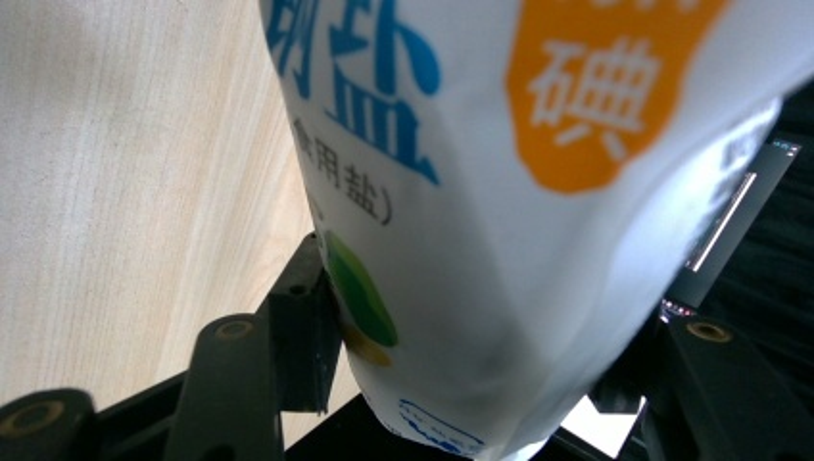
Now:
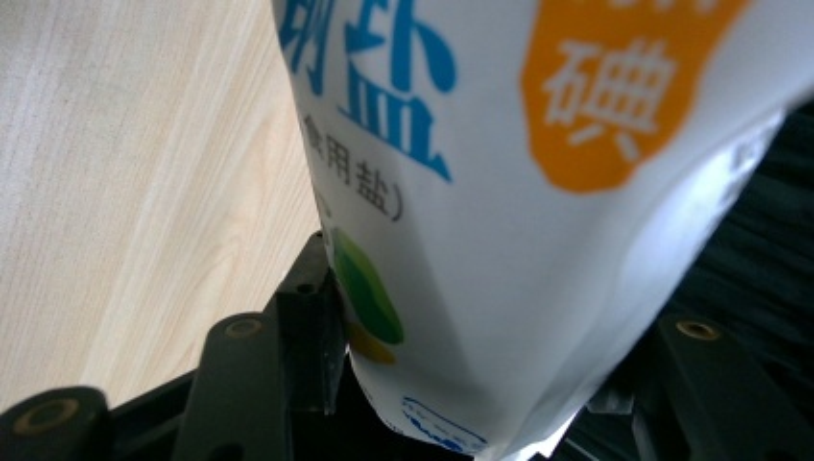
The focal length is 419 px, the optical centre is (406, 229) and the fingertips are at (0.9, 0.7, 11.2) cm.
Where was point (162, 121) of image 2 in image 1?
[202, 153]
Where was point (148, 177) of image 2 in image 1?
[194, 207]
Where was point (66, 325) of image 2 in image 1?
[132, 353]
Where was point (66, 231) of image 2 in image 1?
[125, 265]
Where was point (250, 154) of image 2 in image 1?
[286, 176]
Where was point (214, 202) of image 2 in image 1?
[256, 225]
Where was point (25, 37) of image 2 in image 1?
[77, 90]
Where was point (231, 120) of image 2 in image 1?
[265, 144]
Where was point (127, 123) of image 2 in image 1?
[171, 159]
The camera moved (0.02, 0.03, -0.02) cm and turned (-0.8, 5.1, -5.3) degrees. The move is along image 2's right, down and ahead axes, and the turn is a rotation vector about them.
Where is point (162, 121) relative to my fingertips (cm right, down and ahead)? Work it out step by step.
In image 1: (202, 153)
Lens distortion: small
Without the rotation = (202, 153) rotated by (0.8, -5.1, 5.3) degrees = (162, 122)
Shift in y = 122 - 121 = 1 px, too small to triangulate
Depth ~ 17.4 cm
Right of the camera = (x - centre x) * depth / focal length = (162 - 406) * 17.4 / 419 = -10.1 cm
Down from the camera = (y - centre y) * depth / focal length = (121 - 229) * 17.4 / 419 = -4.5 cm
From the fingertips = (right, down, depth) - fingertips = (-10.1, -4.5, 17.4) - (0.9, 0.7, 11.2) = (-11.0, -5.2, 6.2) cm
Would the fingertips close on that exact spot? no
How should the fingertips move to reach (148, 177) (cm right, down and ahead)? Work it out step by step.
In image 1: (194, 207)
Lens distortion: small
Without the rotation = (194, 207) rotated by (0.8, -5.1, 5.3) degrees = (148, 178)
Shift in y = 178 - 177 = 1 px, too small to triangulate
Depth ~ 18.2 cm
Right of the camera = (x - centre x) * depth / focal length = (148 - 406) * 18.2 / 419 = -11.2 cm
Down from the camera = (y - centre y) * depth / focal length = (177 - 229) * 18.2 / 419 = -2.3 cm
From the fingertips = (right, down, depth) - fingertips = (-11.2, -2.3, 18.2) - (0.9, 0.7, 11.2) = (-12.1, -3.0, 7.0) cm
Would the fingertips close on that exact spot? no
